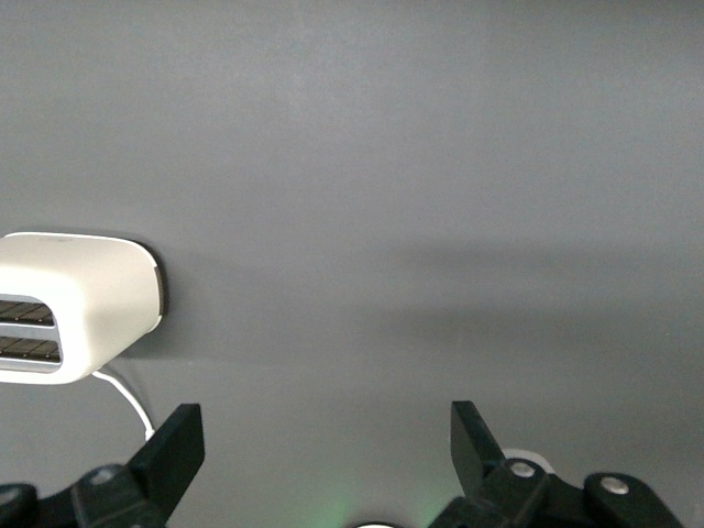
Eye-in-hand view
[request] Is the surface at (421, 463) more in the foreground than the toaster at (78, 319)?
[reply] nope
[request] How far apart, point to point, are the toaster at (78, 319) and the surface at (556, 506)? Answer in a sentence.
[reply] Measured point to point, the toaster at (78, 319) and the surface at (556, 506) are 462 mm apart.
[request] how far between the surface at (686, 40) and the surface at (123, 332)
Answer in a sentence.
[reply] A straight line from the surface at (686, 40) to the surface at (123, 332) would be 697 mm long.
[request] How far from the camera would you say the surface at (123, 332) is? Answer in a sentence.
[reply] The range from the camera to the surface at (123, 332) is 493 mm.
